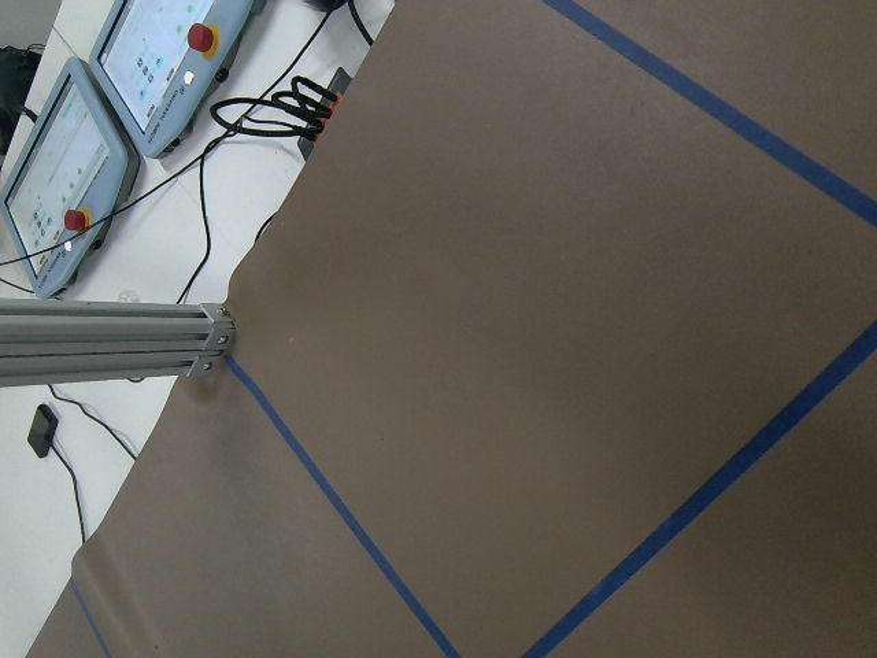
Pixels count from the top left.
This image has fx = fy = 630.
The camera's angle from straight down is 32°.
